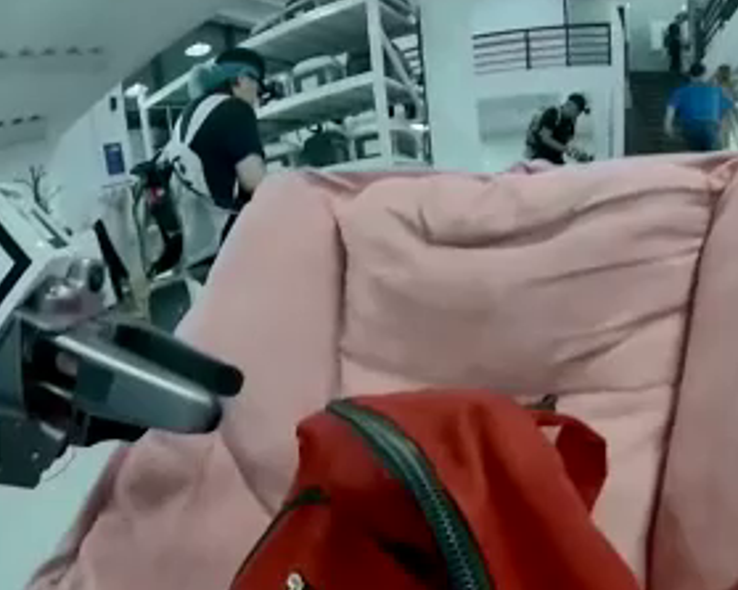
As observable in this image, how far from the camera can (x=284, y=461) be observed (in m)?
0.400

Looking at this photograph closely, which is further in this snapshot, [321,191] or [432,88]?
[432,88]

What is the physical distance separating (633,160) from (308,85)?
2431mm

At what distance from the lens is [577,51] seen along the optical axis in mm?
3900

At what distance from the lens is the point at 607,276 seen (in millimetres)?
288

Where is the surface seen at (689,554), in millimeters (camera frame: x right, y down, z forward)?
(200, 160, 164)

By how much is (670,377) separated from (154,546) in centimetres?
47.2

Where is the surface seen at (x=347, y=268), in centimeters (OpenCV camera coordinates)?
(-2.3, -2.9, 46.1)

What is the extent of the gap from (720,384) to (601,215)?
16.7 centimetres

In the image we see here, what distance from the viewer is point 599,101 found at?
3.797 m

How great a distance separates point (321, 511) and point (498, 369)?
19.1 centimetres

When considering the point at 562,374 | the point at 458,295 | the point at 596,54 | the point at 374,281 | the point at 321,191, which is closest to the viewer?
the point at 562,374

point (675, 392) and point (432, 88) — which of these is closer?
point (675, 392)

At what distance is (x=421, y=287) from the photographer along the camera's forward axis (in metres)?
0.383

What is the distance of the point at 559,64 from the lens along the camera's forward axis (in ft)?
13.277

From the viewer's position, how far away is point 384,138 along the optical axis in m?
2.115

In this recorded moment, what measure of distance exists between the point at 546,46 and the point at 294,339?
16.333 ft

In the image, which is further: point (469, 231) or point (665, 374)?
point (469, 231)

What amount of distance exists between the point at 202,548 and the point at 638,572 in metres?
0.382

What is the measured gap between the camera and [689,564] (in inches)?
6.31

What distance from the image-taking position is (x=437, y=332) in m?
0.373

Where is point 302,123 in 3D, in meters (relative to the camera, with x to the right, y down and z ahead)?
(-0.443, -1.090, 2.693)

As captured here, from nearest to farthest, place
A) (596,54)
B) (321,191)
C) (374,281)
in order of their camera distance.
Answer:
(374,281) → (321,191) → (596,54)
